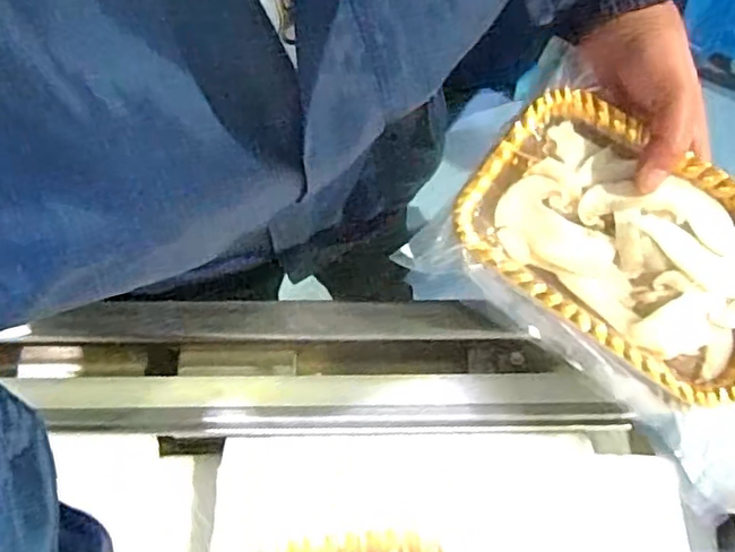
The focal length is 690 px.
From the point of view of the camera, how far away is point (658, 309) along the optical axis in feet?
1.249

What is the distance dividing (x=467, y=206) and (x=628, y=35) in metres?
0.139

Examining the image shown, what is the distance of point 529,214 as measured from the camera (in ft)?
1.337

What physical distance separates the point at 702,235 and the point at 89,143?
33.4 cm

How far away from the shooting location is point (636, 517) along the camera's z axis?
48.4 cm

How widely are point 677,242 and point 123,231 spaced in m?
0.308

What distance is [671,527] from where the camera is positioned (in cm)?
47.5

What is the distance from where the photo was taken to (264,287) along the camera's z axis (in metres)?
0.609

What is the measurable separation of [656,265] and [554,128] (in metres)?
0.104

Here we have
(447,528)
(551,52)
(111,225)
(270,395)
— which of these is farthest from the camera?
(447,528)

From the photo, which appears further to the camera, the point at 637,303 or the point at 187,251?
the point at 637,303

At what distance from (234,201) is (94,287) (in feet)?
0.176

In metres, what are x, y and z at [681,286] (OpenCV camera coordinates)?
(0.178, 0.005, 0.379)

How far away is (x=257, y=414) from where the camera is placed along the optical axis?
46.9cm

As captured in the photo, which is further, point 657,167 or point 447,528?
point 447,528

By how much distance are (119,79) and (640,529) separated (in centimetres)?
46.1

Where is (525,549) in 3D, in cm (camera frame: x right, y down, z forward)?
(11.9, 20.0, 51.4)

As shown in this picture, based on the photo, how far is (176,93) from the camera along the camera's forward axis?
180 mm

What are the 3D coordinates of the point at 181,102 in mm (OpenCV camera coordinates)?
(-49, -47, 181)

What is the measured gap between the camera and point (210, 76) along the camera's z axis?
17.9 centimetres

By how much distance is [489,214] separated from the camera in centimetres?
41.4

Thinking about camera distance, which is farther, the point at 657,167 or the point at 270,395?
the point at 270,395

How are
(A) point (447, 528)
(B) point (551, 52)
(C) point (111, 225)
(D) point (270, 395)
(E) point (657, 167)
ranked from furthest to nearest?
(A) point (447, 528) → (D) point (270, 395) → (B) point (551, 52) → (E) point (657, 167) → (C) point (111, 225)
